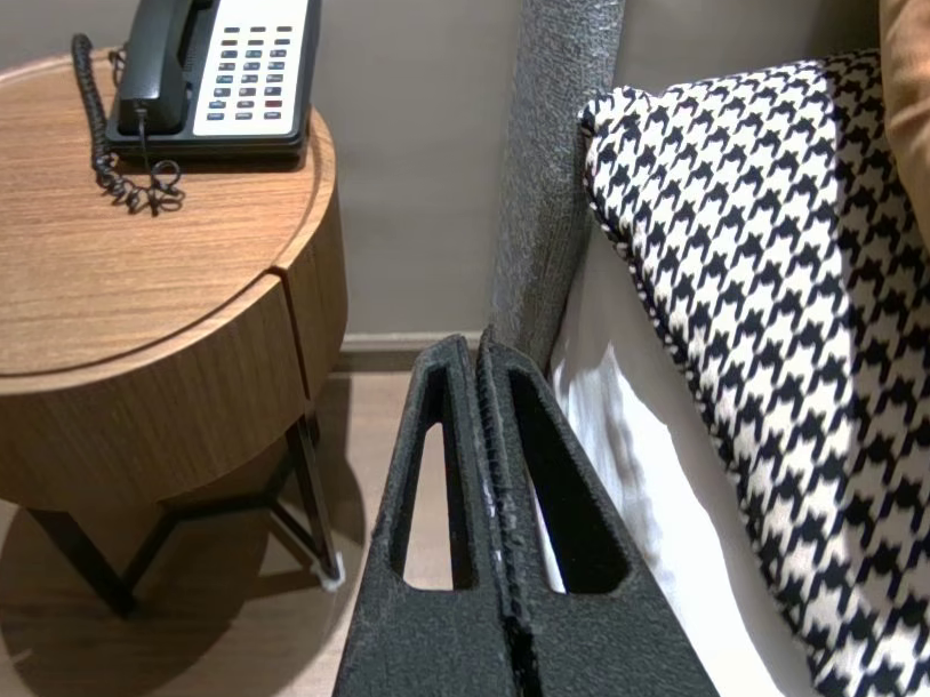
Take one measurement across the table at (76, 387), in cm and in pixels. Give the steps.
True size ≈ 57.1 cm
Endpoints: (49, 57), (94, 592)
Size in the image = √((94 − 49)² + (592 − 57)²) = 537 px
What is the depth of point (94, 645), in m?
0.900
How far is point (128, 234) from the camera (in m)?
0.530
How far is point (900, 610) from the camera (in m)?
0.289
